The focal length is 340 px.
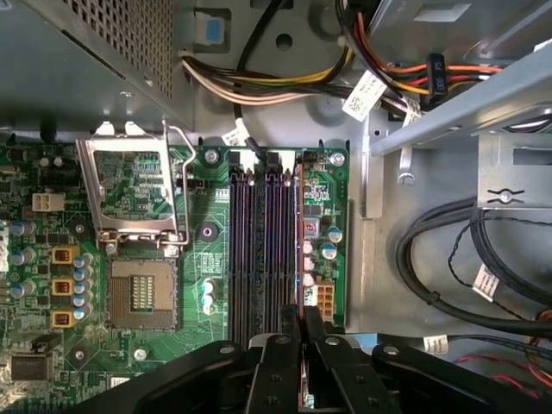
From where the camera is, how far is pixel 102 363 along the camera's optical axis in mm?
201

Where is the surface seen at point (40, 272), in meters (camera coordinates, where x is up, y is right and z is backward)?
(-0.036, -0.139, -0.198)

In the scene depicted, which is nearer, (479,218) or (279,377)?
(279,377)

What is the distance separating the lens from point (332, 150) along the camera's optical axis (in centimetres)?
19.6

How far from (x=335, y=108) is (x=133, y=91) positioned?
0.12 metres

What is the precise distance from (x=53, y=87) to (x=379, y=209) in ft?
0.55

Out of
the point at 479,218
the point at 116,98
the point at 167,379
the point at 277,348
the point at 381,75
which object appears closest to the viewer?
the point at 167,379

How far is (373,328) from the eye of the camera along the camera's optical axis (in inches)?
8.44

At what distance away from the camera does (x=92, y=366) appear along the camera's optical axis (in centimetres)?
20.1

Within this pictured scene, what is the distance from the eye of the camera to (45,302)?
0.20 meters

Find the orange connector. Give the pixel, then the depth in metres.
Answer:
(324,301), 0.188 metres

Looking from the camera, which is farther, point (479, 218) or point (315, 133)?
point (315, 133)

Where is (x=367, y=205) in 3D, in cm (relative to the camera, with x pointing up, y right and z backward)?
(0.3, 5.4, -20.1)

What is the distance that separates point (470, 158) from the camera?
207 mm

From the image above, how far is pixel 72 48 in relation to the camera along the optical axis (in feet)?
0.29

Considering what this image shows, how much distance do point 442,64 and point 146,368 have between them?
23.5cm

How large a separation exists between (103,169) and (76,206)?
28mm

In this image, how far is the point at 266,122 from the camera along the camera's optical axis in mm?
204
